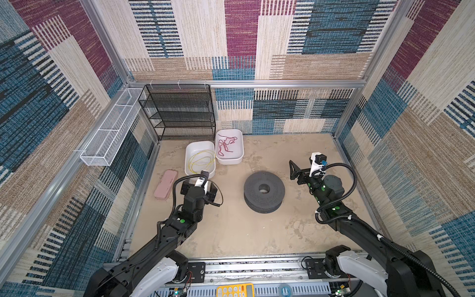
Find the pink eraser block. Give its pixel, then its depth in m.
(168, 179), 0.997 m
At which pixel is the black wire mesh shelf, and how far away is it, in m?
(176, 112), 1.122 m
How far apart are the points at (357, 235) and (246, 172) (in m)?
0.610
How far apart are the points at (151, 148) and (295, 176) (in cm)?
93.3
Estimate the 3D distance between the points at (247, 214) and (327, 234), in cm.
36.6
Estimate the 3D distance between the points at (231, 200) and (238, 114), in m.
0.523
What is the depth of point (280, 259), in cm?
79.5
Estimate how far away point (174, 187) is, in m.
0.627
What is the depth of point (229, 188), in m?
0.987
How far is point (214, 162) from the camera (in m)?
1.023
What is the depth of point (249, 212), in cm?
90.9
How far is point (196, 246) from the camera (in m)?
0.807
